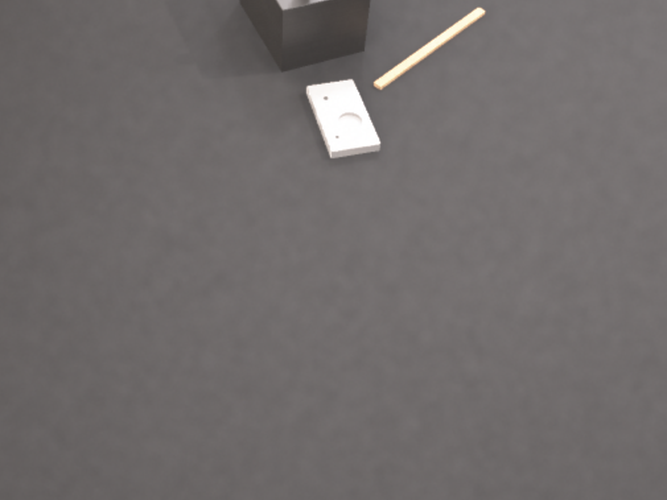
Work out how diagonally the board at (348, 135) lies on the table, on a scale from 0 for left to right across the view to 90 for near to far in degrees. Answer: 74°
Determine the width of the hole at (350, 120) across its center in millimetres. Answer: 22mm
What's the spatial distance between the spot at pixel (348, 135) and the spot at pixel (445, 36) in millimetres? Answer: 175mm
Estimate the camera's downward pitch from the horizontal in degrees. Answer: 53°
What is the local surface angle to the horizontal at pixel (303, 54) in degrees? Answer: 90°
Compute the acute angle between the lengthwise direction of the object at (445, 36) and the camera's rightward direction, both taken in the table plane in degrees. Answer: 47°
